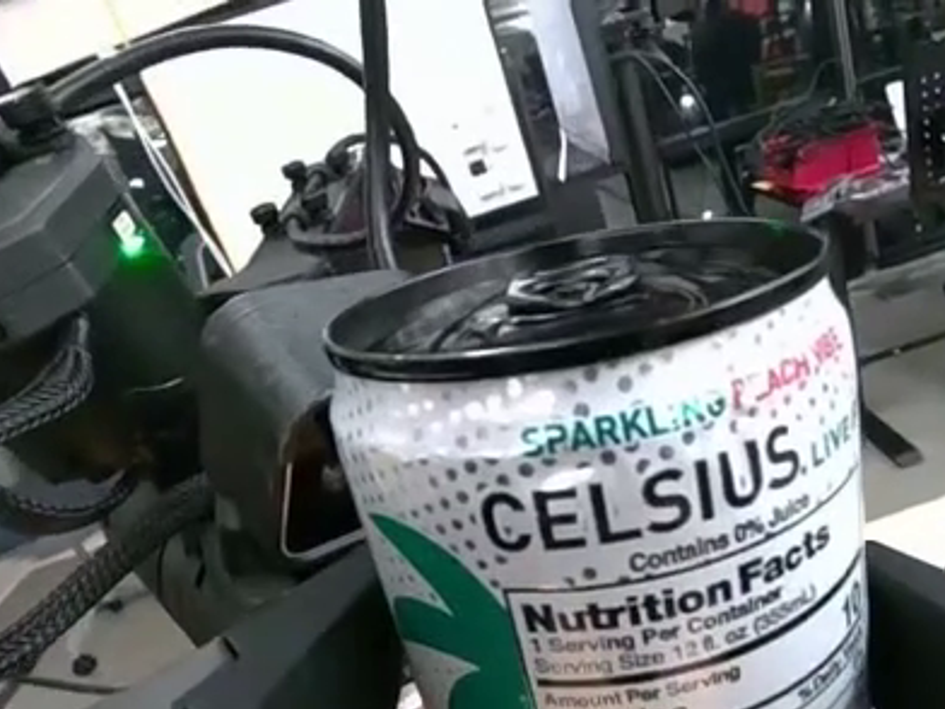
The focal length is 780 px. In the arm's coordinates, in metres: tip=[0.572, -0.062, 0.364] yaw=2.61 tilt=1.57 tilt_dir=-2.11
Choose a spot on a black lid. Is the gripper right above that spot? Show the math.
Black lid: pixel (582, 300)
Spot straight below the gripper: (647, 566)
Offset right in the picture ≈ 0.002 m
Offset up in the picture ≈ -0.016 m, after correcting for the viewing angle (in raw pixels, the point is above the landing spot)
Picture right, in the arm's axes = (cos(yaw), sin(yaw)) = (cos(2.61), sin(2.61)) = (-0.862, 0.507)
Picture up, in the arm's axes = (-sin(yaw), cos(yaw)) = (-0.507, -0.862)
Move = offset right * picture right + offset up * picture up = 0.002 * (-0.862, 0.507) + (-0.016) * (-0.507, -0.862) = (0.006, 0.015) m
New position = tip + move = (0.572, -0.062) + (0.006, 0.015) = (0.578, -0.047) m
Distance to move = sqrt(0.006^2 + 0.015^2) = 0.016 m
Lined up (within 0.02 m)? 0.016 < 0.02, so yes
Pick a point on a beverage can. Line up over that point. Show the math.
Beverage can: pixel (596, 418)
Spot straight below the gripper: (647, 566)
Offset right in the picture ≈ 0.001 m
Offset up in the picture ≈ -0.035 m, after correcting for the viewing angle (in raw pixels, the point is above the landing spot)
Picture right, in the arm's axes = (cos(yaw), sin(yaw)) = (cos(2.61), sin(2.61)) = (-0.862, 0.507)
Picture up, in the arm's axes = (-sin(yaw), cos(yaw)) = (-0.507, -0.862)
Move = offset right * picture right + offset up * picture up = 0.001 * (-0.862, 0.507) + (-0.035) * (-0.507, -0.862) = (0.017, 0.031) m
New position = tip + move = (0.572, -0.062) + (0.017, 0.031) = (0.589, -0.031) m
Distance to move = sqrt(0.017^2 + 0.031^2) = 0.035 m
Lined up already (within 0.02 m)? 0.035 >= 0.02, so no
